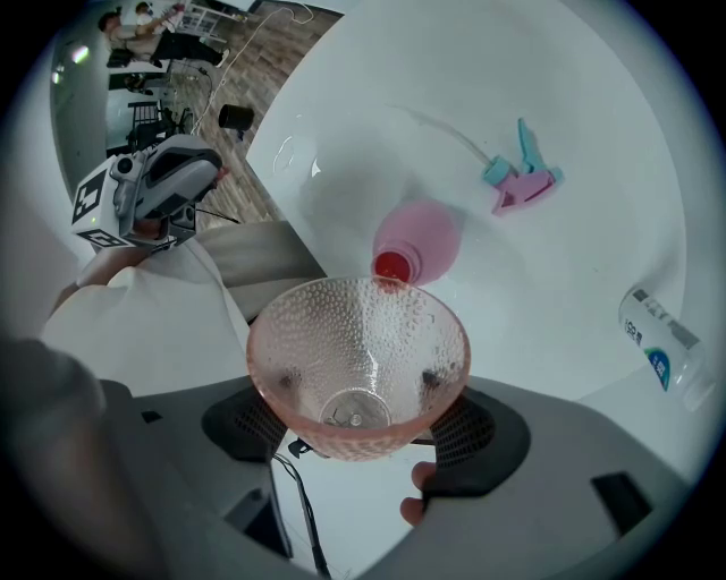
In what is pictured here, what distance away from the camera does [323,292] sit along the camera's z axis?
91 millimetres

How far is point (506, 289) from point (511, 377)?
0.587 ft

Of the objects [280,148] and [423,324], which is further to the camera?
[280,148]

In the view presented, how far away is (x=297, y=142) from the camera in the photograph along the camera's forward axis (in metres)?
0.226

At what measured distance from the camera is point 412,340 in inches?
3.55

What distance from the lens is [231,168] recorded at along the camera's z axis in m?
1.341

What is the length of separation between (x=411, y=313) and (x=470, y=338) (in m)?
0.219

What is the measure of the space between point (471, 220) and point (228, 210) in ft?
7.755

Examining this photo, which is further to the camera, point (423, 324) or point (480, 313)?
point (480, 313)

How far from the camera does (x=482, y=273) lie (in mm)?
196

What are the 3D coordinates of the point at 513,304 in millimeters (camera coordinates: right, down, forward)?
(206, 22, 189)

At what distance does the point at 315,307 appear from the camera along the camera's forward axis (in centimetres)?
9.1

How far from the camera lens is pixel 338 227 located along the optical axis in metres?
0.266

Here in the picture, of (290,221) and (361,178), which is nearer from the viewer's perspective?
(361,178)

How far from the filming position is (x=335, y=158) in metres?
0.216

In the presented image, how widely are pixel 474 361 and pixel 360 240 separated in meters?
0.280

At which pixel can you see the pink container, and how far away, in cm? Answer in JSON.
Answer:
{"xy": [416, 240], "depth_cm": 10.0}

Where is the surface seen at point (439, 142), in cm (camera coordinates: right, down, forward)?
(9.0, -16.9, 15.4)
